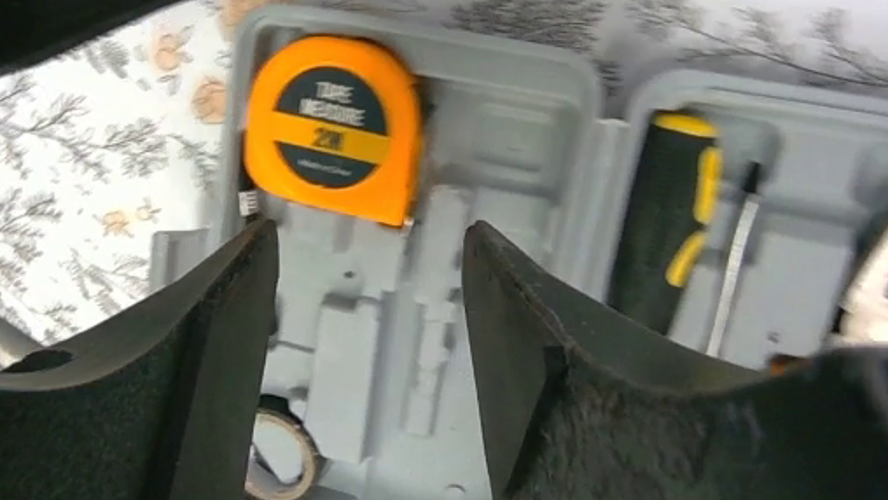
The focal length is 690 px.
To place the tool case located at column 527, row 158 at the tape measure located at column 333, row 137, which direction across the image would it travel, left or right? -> left
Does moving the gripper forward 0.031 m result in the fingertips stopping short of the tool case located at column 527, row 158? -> yes
